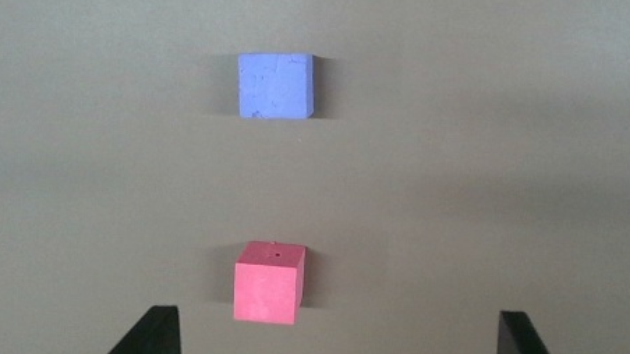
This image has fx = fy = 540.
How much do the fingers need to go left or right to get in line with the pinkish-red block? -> 9.2 centimeters to the left.
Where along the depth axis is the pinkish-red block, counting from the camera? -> 52.1 centimeters.
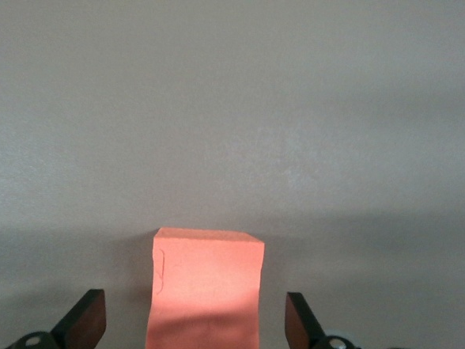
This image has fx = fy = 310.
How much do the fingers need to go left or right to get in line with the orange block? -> 0.6 centimeters to the right.
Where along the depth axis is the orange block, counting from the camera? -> 15.3 centimeters.
